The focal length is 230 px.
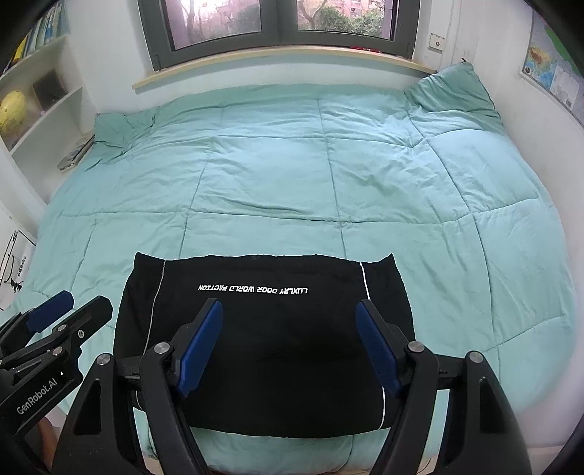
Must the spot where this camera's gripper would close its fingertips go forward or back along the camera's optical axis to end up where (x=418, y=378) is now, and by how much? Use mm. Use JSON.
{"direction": "back", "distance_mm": 72}

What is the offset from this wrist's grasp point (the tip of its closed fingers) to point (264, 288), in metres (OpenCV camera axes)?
(-0.041, 0.032, 0.199)

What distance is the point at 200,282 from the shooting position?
1.119 feet

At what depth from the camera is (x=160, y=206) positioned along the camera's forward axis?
1.743ft

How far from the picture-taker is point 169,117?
766 millimetres

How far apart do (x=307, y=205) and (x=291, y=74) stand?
647 millimetres

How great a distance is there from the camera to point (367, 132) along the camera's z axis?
65.6 centimetres

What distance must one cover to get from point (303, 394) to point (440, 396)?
259 millimetres

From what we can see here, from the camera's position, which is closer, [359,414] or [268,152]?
[359,414]

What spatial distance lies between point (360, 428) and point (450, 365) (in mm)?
267

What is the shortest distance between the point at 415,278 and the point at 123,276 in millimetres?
661

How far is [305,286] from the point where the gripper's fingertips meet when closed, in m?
0.204

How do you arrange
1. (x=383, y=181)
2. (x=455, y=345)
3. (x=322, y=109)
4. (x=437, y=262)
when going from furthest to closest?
(x=322, y=109), (x=383, y=181), (x=437, y=262), (x=455, y=345)

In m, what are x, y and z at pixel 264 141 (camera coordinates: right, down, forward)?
(-0.085, -0.322, 0.651)

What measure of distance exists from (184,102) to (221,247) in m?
0.770

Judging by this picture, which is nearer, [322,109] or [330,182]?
[330,182]

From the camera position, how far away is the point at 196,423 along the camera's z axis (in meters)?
0.227

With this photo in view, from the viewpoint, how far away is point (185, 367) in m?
0.066

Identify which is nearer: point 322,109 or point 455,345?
point 455,345

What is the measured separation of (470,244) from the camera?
1.298 ft

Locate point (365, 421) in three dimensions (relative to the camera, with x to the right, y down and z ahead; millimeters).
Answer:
(106, 252, 229)

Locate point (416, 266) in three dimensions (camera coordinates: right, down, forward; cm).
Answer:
(26.3, 5.0, 41.8)

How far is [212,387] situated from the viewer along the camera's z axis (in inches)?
10.07

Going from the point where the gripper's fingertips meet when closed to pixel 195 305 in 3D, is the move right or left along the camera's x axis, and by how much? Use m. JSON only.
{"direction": "left", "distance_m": 0.151}

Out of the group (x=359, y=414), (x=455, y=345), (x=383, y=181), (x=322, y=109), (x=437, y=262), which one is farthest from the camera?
(x=322, y=109)

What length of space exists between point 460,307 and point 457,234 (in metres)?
0.177

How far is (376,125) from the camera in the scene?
26.59 inches
